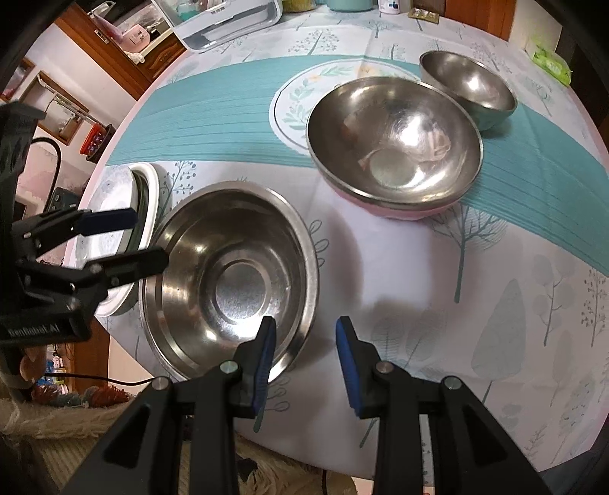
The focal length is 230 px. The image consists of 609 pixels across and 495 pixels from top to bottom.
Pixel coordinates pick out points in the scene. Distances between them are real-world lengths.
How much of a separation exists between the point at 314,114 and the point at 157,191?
200 mm

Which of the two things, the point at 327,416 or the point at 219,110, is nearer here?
the point at 327,416

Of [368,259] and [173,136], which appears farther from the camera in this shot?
[173,136]

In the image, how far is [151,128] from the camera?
30.1 centimetres

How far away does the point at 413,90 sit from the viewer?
12.5 cm

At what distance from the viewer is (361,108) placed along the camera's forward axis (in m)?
0.15

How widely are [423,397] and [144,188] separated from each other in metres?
0.33

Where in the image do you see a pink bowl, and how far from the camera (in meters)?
(392,130), 0.152 meters

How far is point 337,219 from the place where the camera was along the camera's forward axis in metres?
0.19

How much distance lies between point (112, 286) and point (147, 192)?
0.20 m

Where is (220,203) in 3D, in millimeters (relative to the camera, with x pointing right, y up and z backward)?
(-65, 45, -167)

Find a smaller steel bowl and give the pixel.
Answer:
(468, 84)

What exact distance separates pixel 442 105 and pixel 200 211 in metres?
0.20

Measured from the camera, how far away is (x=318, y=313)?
0.17 meters

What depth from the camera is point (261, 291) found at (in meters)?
0.19

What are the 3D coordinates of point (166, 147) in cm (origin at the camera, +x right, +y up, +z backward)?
(-20.7, 17.0, -26.9)

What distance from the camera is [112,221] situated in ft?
0.45

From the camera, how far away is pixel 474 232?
0.16m

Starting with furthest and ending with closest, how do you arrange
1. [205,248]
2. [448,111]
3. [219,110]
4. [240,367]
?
[219,110] → [205,248] → [448,111] → [240,367]
